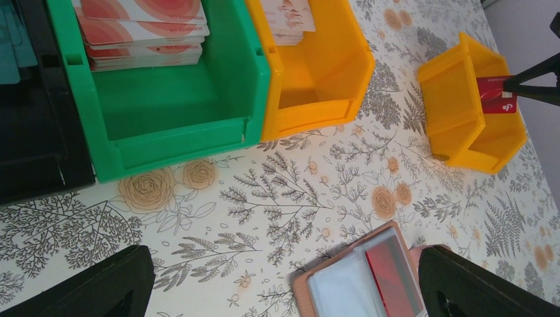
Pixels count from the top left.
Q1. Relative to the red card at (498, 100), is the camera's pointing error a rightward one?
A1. No

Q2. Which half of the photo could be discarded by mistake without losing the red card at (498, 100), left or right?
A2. Left

